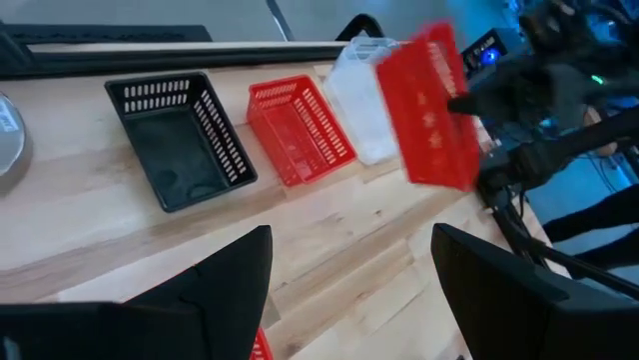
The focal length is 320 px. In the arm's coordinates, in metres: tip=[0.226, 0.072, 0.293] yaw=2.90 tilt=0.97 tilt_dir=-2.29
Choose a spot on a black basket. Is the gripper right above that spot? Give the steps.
Black basket: pixel (185, 141)
Going straight down, the gripper lands at: (170, 311)
Gap right in the image ~ -0.024 m, after correcting for the viewing angle (in raw pixels, the point is right of the landing spot)
Gap up in the image ~ 0.202 m
Image right, in the arm's axes = (cos(yaw), sin(yaw)) = (cos(2.90), sin(2.90)) = (-0.971, 0.239)
Image up, in the arm's axes = (-sin(yaw), cos(yaw)) = (-0.239, -0.971)
Move = gap right * image right + gap up * image up = -0.024 * (-0.971, 0.239) + 0.202 * (-0.239, -0.971) = (-0.025, -0.202) m
Goal = tip + move = (0.226, 0.072) + (-0.025, -0.202) = (0.201, -0.130) m
Distance to move = sqrt((-0.025)**2 + (-0.202)**2) = 0.204 m
Lined up (within 0.02 m)? 0.204 >= 0.02, so no
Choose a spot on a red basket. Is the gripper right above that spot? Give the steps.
Red basket: pixel (307, 145)
Going straight down, the gripper lands at: (170, 311)
Gap right in the image ~ 0.152 m
Gap up in the image ~ 0.256 m
Image right, in the arm's axes = (cos(yaw), sin(yaw)) = (cos(2.90), sin(2.90)) = (-0.971, 0.239)
Image up, in the arm's axes = (-sin(yaw), cos(yaw)) = (-0.239, -0.971)
Move = gap right * image right + gap up * image up = 0.152 * (-0.971, 0.239) + 0.256 * (-0.239, -0.971) = (-0.209, -0.212) m
Goal = tip + move = (0.226, 0.072) + (-0.209, -0.212) = (0.017, -0.140) m
Distance to move = sqrt((-0.209)**2 + (-0.212)**2) = 0.298 m
Lined up (within 0.02 m)? 0.298 >= 0.02, so no
